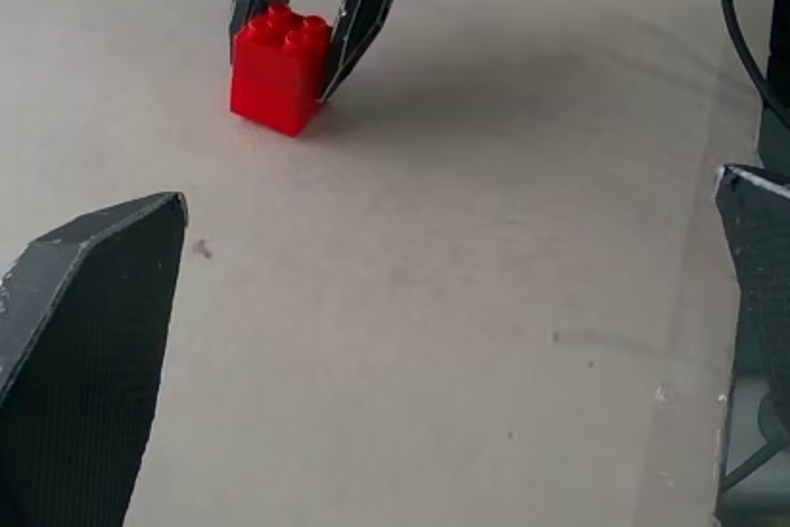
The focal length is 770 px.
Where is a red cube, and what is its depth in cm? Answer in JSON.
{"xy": [280, 69], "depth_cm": 28.1}
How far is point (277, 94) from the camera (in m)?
0.285
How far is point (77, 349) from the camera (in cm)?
7.0
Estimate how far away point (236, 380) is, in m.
0.214
